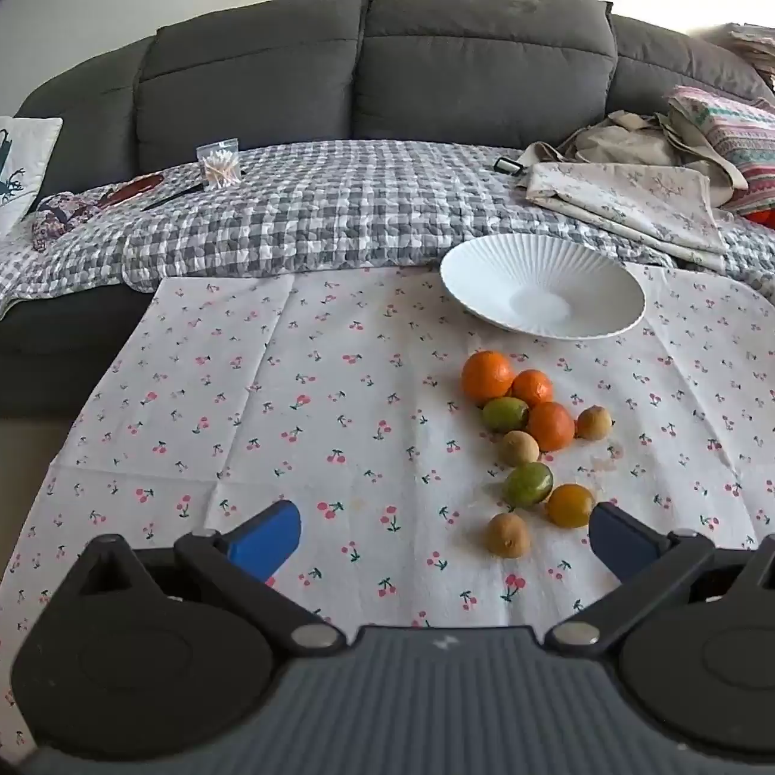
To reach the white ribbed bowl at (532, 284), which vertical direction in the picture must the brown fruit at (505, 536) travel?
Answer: up
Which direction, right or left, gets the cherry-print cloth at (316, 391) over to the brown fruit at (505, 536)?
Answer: right
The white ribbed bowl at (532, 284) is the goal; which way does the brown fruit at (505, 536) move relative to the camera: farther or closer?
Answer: farther
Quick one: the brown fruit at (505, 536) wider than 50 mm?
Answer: No.
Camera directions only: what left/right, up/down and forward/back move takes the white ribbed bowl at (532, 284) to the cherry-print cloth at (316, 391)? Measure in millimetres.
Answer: left: 209, then down: 125, then back: 120
